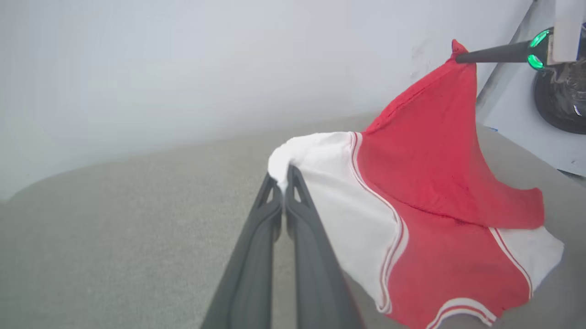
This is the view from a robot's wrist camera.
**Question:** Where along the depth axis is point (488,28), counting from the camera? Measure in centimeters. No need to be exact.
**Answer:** 81

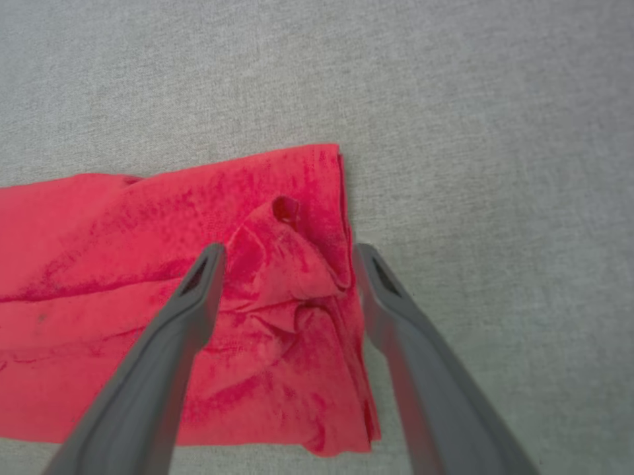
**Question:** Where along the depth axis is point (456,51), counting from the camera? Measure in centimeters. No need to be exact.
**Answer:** 16

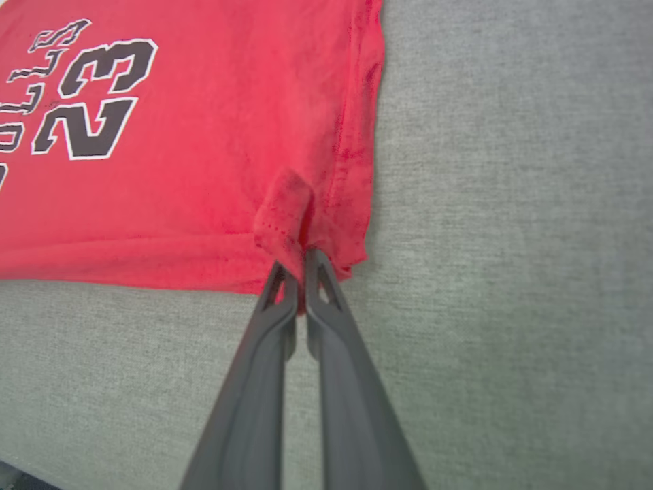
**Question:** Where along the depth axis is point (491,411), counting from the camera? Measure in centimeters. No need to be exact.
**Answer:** 12

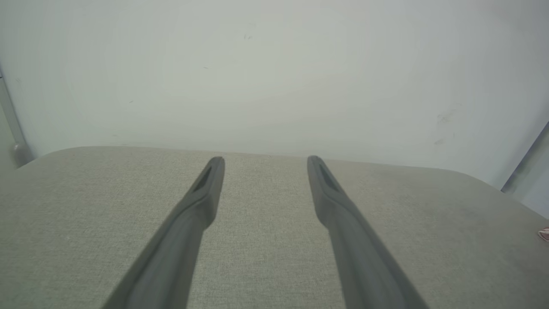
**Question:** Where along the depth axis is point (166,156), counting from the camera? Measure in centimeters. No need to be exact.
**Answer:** 44

